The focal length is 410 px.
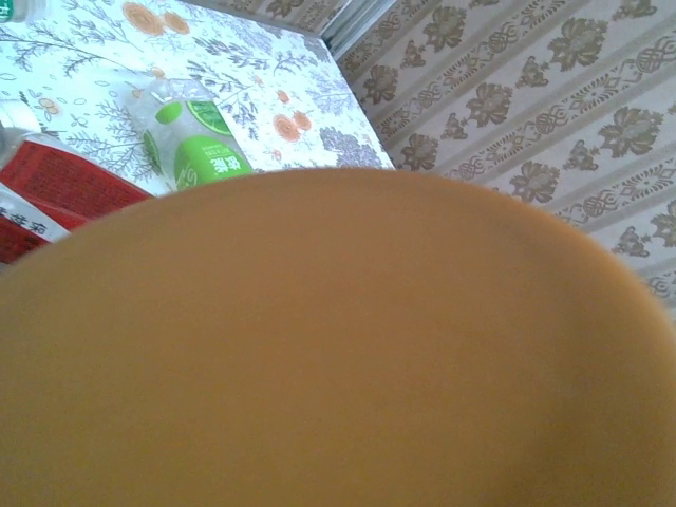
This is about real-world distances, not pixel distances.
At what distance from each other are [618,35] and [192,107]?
54.1 cm

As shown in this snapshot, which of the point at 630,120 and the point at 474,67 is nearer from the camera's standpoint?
the point at 630,120

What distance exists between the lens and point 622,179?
0.560 meters

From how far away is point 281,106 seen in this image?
51.8 cm

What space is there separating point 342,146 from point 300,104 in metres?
0.081

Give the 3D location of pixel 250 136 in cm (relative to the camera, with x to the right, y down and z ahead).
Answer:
(-10.0, -12.9, 45.2)

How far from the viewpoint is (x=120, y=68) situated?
0.366 metres

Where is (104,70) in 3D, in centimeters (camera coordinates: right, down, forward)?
(-20.5, -15.9, 35.2)

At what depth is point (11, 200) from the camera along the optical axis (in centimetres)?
20.3

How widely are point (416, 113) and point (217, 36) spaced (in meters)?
0.351

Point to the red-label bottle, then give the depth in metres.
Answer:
(58, 195), 0.218 metres

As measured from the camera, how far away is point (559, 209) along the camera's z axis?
0.613 metres

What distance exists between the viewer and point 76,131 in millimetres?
311

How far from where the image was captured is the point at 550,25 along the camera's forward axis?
1.848 ft

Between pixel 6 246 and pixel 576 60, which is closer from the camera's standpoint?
pixel 6 246

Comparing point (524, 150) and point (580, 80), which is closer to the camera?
point (580, 80)

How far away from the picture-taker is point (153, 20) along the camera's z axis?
41.9 centimetres

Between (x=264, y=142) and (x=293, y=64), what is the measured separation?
7.22 inches
